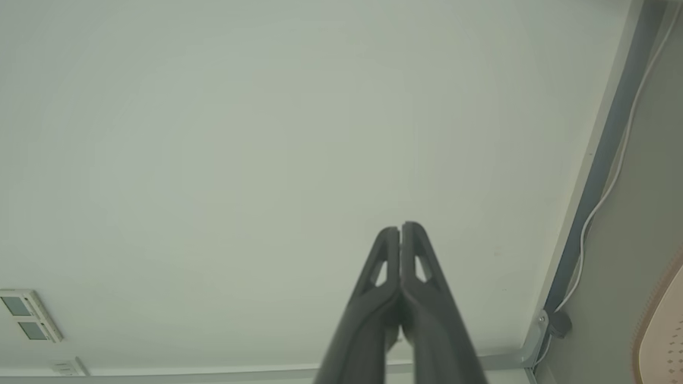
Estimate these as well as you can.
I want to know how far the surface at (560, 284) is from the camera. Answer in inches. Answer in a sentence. In camera coordinates, the surface at (560, 284) has a depth of 35.4 in.
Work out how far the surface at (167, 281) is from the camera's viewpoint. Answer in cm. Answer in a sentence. From where the picture was taken, the surface at (167, 281) is about 93.9 cm away.
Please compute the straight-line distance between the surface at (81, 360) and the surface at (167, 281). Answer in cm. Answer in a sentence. The surface at (81, 360) and the surface at (167, 281) are 42.1 cm apart.
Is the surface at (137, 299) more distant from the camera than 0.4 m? yes
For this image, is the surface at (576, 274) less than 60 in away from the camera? yes
